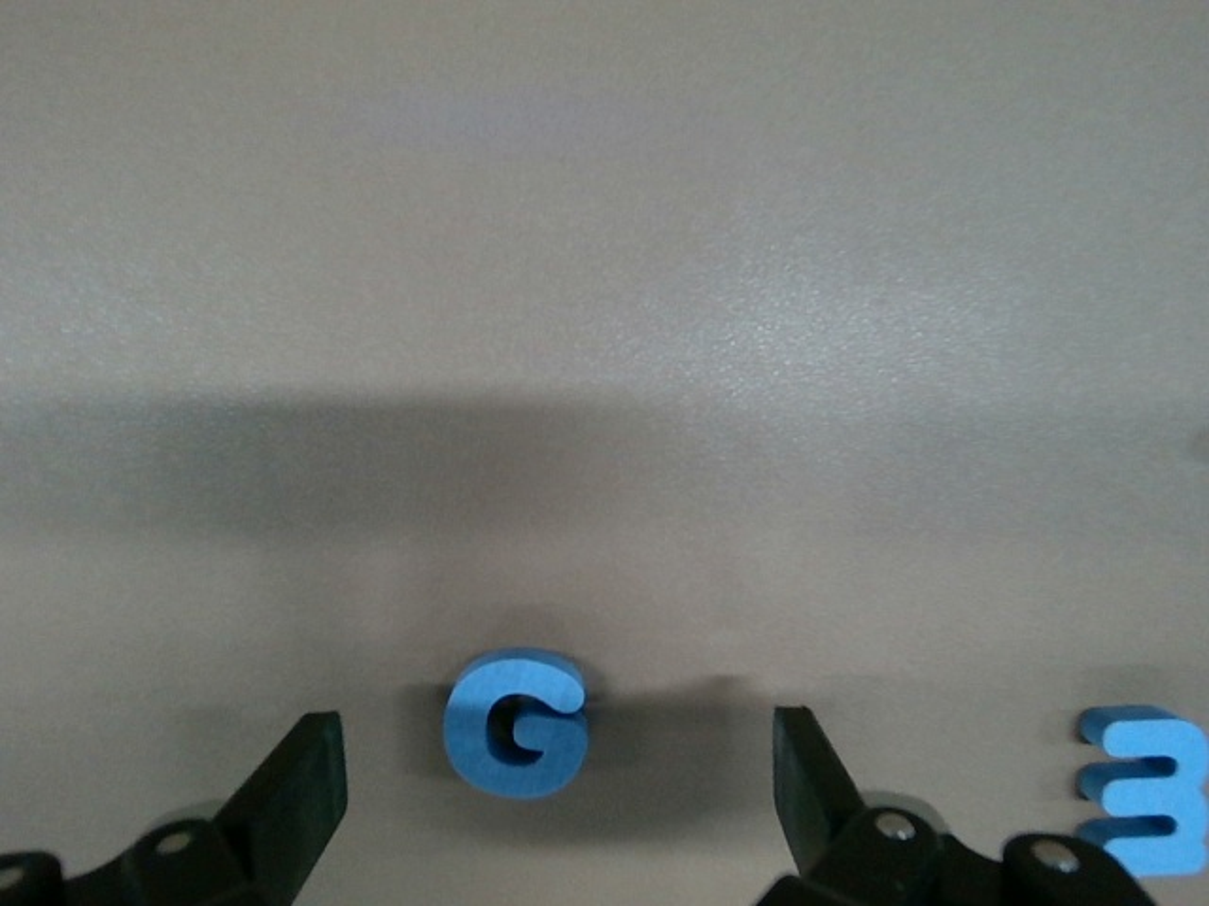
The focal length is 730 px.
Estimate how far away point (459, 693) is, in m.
0.156
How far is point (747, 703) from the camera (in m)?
0.165
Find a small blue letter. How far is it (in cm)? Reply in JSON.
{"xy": [531, 765], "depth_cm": 15.8}
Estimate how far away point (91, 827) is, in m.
0.163
